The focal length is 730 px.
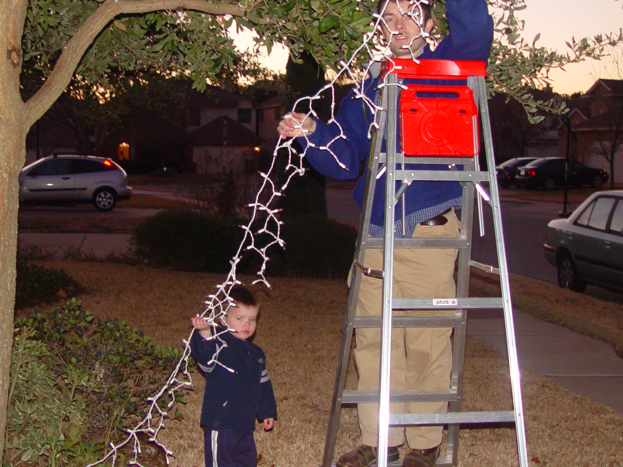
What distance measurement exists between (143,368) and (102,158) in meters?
19.5

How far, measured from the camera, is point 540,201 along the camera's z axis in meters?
30.5

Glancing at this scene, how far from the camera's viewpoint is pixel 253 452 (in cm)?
339

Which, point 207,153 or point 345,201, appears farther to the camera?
point 345,201

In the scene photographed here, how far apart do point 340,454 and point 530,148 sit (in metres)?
58.0

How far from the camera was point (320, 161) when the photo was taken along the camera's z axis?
3.34m

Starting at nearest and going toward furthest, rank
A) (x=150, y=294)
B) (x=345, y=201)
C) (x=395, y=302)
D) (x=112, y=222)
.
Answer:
(x=395, y=302) → (x=150, y=294) → (x=112, y=222) → (x=345, y=201)

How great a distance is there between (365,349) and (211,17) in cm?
212

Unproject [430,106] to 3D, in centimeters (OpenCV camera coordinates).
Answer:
(46, -49, 279)

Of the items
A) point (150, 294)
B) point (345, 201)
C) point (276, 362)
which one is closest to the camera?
point (276, 362)

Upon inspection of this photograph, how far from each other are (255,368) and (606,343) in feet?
16.4

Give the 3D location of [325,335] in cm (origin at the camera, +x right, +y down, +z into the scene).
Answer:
(13, 97, 704)

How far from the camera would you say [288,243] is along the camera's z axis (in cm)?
1017

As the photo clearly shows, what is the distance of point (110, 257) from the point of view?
11321mm

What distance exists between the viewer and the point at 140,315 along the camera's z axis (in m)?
7.47

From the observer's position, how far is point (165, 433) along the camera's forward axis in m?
4.38

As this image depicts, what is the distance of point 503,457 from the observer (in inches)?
169

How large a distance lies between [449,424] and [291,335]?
391 cm

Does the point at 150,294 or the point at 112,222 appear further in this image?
the point at 112,222

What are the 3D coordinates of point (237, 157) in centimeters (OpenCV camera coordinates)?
(-175, -180, 1699)

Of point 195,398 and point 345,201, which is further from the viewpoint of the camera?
point 345,201

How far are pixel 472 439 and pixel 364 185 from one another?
210 cm

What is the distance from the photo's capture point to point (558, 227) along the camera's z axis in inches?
405
